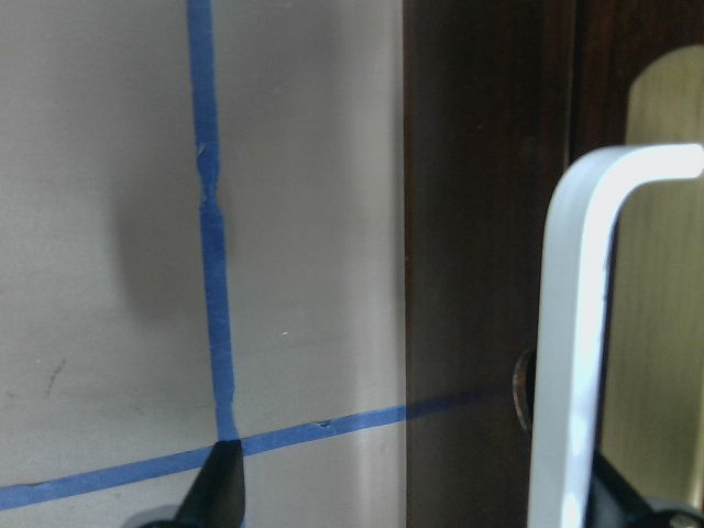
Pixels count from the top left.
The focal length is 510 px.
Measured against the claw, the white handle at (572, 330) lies right.
